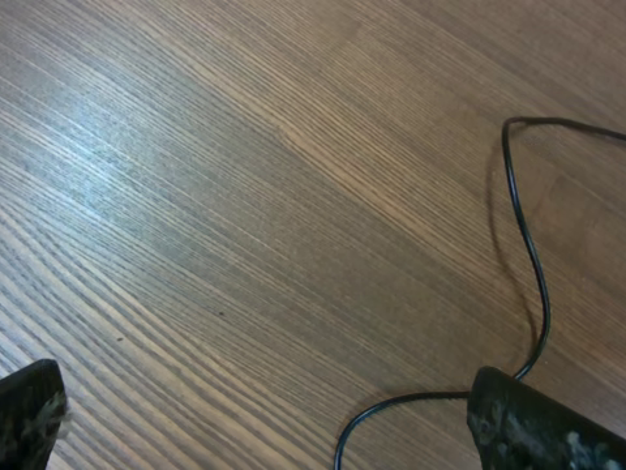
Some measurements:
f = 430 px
**Tell me the distance from the viewpoint to point x=288, y=176. Report lengths in centimeters. A rough figure will do.**
25 cm.

**Camera-to-point x=54, y=240 range in centimeters? A rough figure will do.**
21 cm.

**Can you tell if point x=13, y=302 is closer to the camera than point x=558, y=223? (Y/N)**
Y.

**Point x=570, y=162: how much farther than point x=347, y=358 in centimeters? A rough figure will do.**
6 cm.

